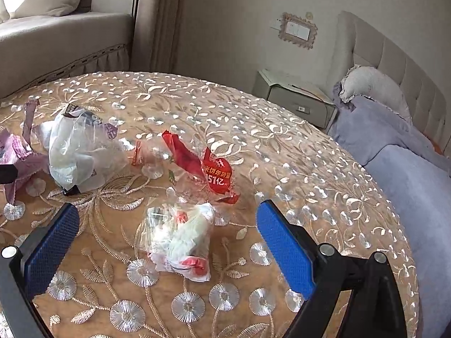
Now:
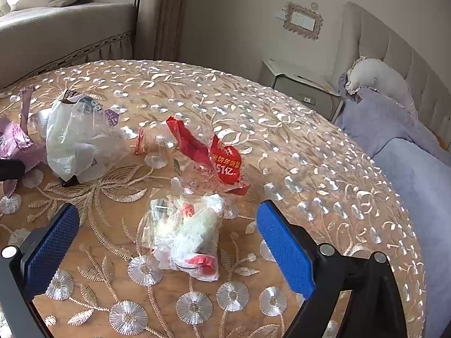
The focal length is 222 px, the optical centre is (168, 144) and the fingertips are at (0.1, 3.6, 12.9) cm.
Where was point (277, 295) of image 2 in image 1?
[266, 296]
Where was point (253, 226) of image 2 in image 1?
[244, 232]
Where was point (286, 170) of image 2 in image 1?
[277, 179]
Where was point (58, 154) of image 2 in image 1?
[60, 165]
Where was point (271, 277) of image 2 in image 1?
[261, 279]
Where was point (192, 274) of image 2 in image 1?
[185, 275]
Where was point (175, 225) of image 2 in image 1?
[170, 231]
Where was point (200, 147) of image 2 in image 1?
[193, 159]
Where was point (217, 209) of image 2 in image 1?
[209, 217]
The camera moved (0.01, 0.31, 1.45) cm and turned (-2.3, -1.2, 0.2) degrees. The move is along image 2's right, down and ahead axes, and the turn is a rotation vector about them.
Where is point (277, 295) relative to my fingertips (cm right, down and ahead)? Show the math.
Match in image 1: (266, 296)
Lens distortion: large, but it mostly cancels out here
Corrected for the turn = (266, 296) rotated by (2.3, 1.2, -0.2) degrees = (269, 284)
Disparity in y = 284 - 295 = -11 px
Pixels from centre = 284 - 144 = 140 px
Depth = (focal length × move down - pixels from centre × move ahead) / disparity = (222 × 0.31 - 140 × 1.45) / (-11) = (68.82 - 203) / (-11) = -134.18 / (-11) = 12.2 cm
Right of the camera ≈ 8.2 cm
Down from the camera ≈ 11.3 cm
Offset = (right, down, depth) - fingertips = (8.2, 11.3, 12.2) - (0.1, 3.6, 12.9) = (8.1, 7.7, -0.7) cm
Is that point where the fingertips would close? no
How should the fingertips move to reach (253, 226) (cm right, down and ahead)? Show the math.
Match in image 1: (244, 232)
Lens distortion: too large to triangulate
Depth by eye ≈ 17.4 cm
Right of the camera ≈ 7.5 cm
Down from the camera ≈ 7.1 cm
Offset = (right, down, depth) - fingertips = (7.5, 7.1, 17.4) - (0.1, 3.6, 12.9) = (7.4, 3.5, 4.5) cm
Is that point where the fingertips would close? no
